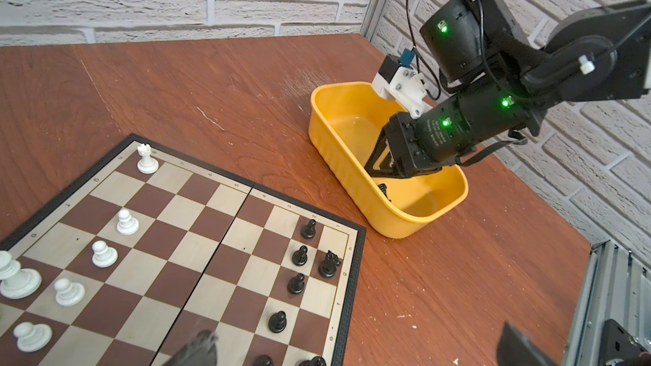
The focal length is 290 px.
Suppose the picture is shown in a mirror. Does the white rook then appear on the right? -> yes
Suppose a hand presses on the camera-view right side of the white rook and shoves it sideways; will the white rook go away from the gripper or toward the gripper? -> away from the gripper
